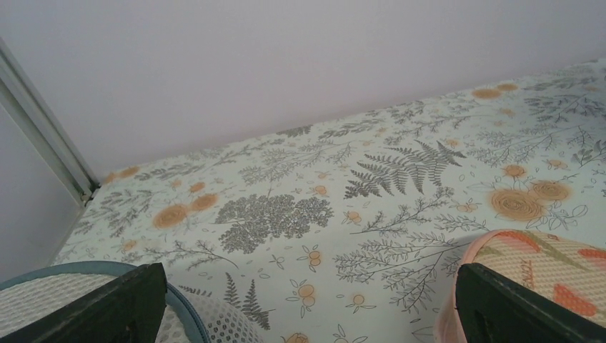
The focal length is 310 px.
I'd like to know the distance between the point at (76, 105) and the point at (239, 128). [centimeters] 23
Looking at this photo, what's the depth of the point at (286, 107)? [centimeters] 49
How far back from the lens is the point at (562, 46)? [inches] 20
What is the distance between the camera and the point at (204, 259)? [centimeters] 30
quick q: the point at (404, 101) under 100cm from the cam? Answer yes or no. Yes.
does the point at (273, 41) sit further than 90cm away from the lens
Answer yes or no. No.
